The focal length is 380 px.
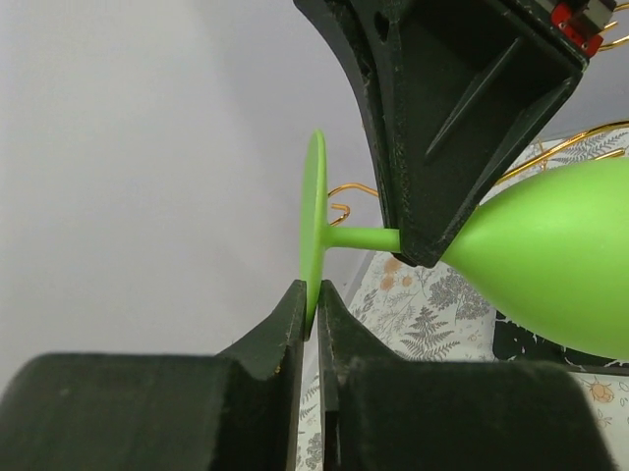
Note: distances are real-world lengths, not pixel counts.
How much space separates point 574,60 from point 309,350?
62.3 centimetres

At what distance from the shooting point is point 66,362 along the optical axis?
34 mm

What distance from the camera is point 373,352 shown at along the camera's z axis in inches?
3.13

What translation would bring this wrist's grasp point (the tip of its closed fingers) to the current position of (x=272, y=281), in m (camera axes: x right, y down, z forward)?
(-0.068, 0.047, 0.476)

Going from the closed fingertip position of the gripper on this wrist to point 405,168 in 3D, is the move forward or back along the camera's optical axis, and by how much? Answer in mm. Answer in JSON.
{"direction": "back", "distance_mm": 22}

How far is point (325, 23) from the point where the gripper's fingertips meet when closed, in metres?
0.106

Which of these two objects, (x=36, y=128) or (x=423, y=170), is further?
(x=36, y=128)

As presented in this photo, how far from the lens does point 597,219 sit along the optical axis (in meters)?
0.123

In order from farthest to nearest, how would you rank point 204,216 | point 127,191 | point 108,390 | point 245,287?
point 245,287 > point 204,216 > point 127,191 > point 108,390

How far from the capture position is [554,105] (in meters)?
0.125

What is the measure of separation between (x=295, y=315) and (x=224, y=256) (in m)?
0.483

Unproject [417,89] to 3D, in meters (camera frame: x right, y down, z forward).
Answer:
(0.033, -0.050, 0.124)

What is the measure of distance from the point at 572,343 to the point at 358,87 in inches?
5.06

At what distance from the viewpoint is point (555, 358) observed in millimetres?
402

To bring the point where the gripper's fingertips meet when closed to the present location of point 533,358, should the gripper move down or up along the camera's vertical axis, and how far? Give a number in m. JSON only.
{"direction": "down", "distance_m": 0.111}

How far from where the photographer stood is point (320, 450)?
0.532 m

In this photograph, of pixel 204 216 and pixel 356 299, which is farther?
pixel 356 299

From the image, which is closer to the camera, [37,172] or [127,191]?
[37,172]

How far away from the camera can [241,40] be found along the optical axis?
1.956 ft

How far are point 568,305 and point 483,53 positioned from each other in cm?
9.1

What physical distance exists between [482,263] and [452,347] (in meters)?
0.411

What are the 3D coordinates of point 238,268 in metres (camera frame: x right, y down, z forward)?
(-0.120, 0.042, 0.584)

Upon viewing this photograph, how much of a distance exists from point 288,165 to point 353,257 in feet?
0.735

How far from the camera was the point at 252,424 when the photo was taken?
0.153 ft

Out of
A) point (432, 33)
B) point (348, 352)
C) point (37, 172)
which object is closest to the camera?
point (348, 352)

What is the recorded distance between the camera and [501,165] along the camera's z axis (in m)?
0.130

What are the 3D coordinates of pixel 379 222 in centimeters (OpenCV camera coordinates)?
(13.1, -3.9, 79.8)
